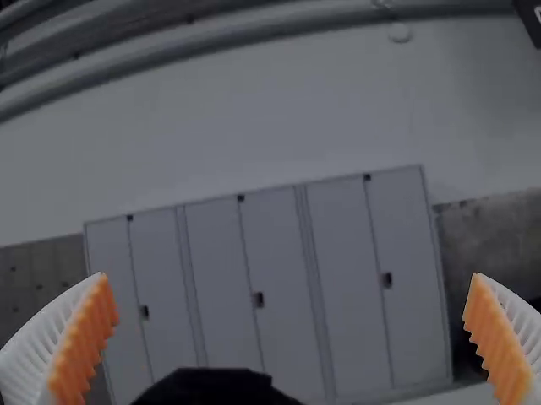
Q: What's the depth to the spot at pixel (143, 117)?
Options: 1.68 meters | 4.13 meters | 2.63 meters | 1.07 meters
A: 4.13 meters
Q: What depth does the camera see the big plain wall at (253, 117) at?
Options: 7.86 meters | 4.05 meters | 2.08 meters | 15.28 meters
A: 4.05 meters
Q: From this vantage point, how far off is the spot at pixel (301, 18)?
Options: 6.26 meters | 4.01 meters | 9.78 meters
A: 4.01 meters
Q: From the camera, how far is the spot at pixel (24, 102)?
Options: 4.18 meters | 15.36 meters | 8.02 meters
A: 4.18 meters
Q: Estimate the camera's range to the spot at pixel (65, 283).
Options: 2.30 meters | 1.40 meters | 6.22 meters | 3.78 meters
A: 3.78 meters
